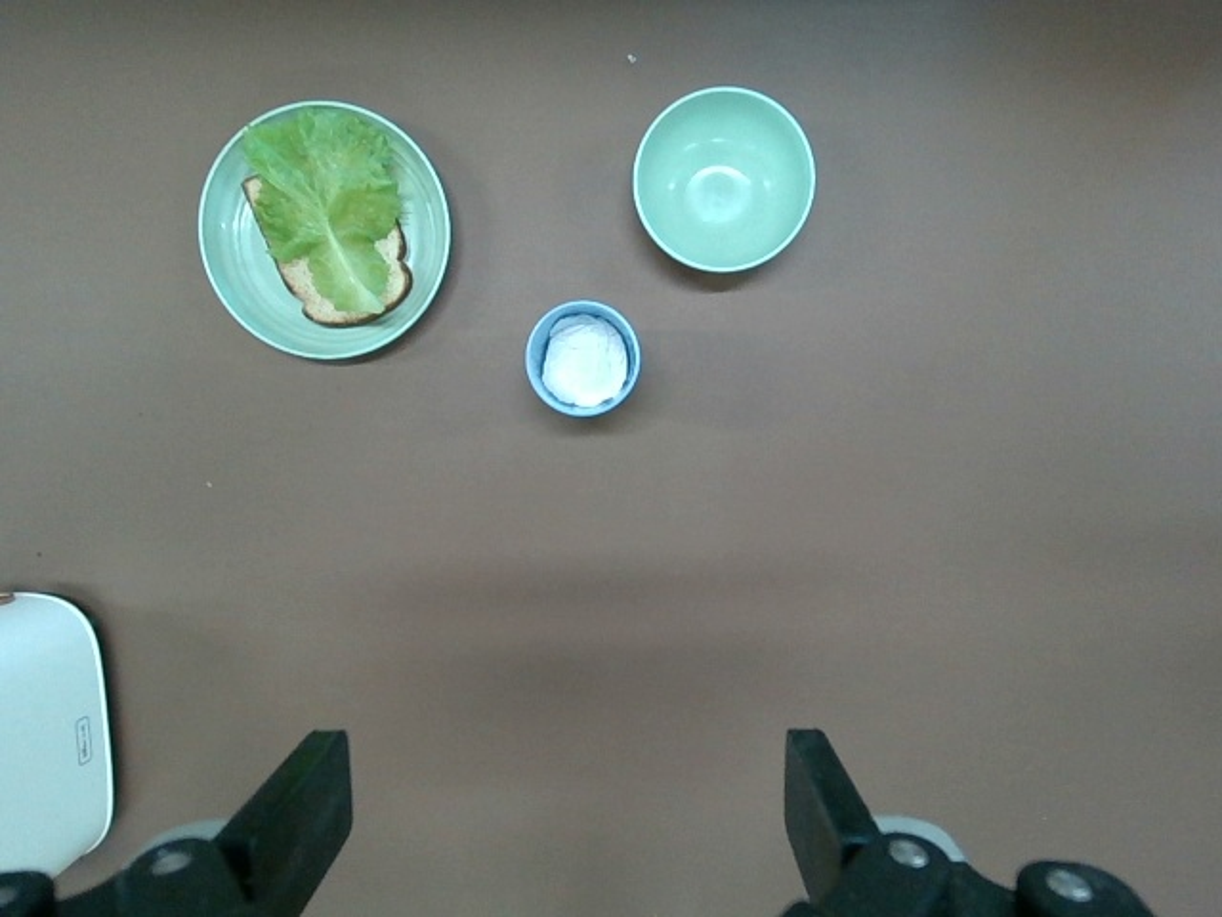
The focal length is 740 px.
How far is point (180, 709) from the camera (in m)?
0.643
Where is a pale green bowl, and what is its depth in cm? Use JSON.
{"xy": [722, 170], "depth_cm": 58.5}
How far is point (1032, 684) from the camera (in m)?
0.632
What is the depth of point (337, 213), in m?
0.570
